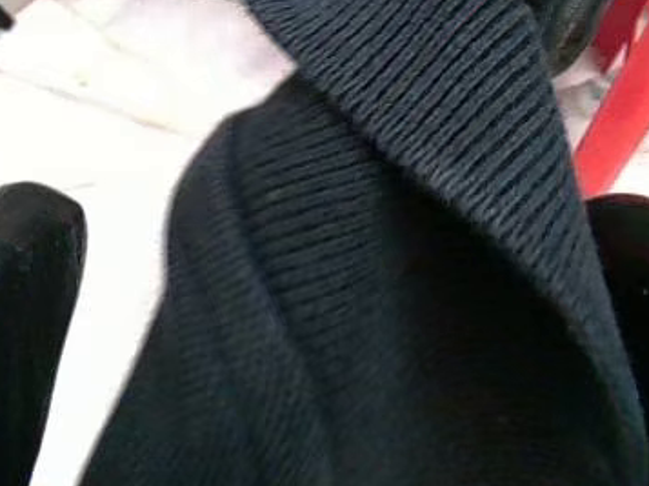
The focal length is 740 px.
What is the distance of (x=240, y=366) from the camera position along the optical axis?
7.5 cm

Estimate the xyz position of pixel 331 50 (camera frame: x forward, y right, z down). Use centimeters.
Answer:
(8.0, 0.1, -2.1)

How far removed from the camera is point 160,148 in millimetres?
951

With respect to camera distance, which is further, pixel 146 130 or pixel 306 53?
pixel 146 130

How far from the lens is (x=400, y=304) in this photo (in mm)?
78

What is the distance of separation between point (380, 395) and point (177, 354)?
22 millimetres

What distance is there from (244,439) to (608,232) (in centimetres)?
4.8

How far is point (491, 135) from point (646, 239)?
2.7 cm

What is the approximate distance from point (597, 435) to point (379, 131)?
0.038 m

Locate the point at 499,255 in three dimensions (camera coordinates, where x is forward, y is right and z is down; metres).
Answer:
(0.072, 0.017, 0.001)

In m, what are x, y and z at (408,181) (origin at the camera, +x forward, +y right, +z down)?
(0.072, 0.008, -0.006)

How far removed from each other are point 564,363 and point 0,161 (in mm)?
952

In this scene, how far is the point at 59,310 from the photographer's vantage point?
0.087 metres

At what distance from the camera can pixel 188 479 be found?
0.076 metres

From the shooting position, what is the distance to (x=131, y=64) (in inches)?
39.51

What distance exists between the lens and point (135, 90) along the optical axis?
3.234ft

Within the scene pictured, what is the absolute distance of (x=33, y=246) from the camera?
0.079m

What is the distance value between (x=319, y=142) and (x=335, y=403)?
0.027 metres

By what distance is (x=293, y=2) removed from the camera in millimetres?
85

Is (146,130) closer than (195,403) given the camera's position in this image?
No
